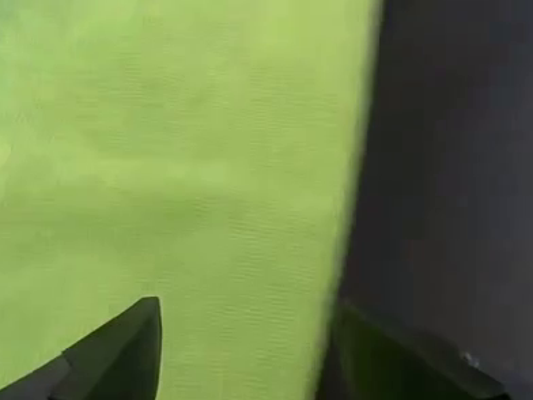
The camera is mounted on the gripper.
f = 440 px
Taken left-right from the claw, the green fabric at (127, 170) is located 4.2 cm to the left.
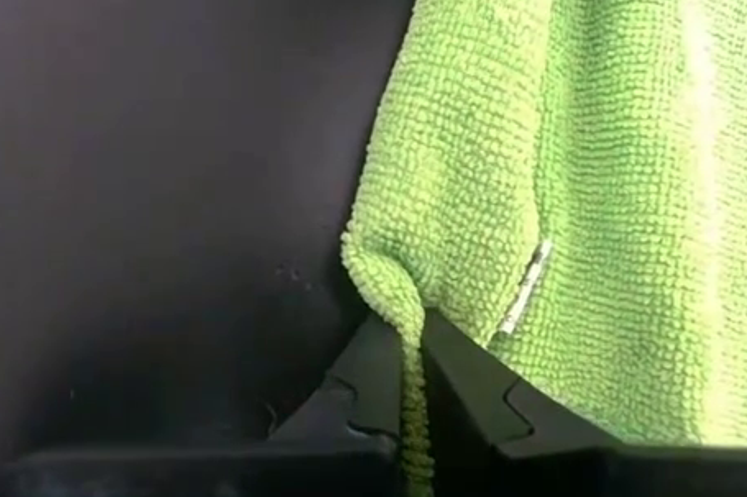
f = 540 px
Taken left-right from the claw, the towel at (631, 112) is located 4.5 cm to the right.
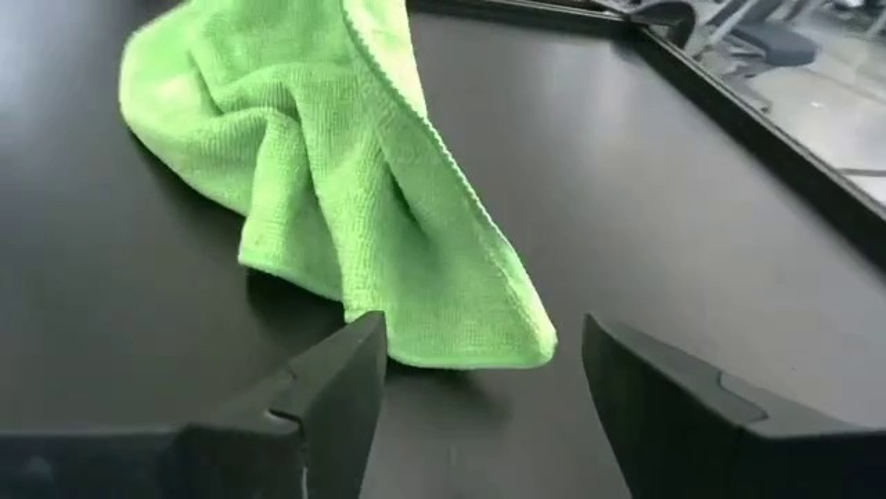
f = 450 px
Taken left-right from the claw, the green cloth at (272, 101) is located 8.7 cm to the left.
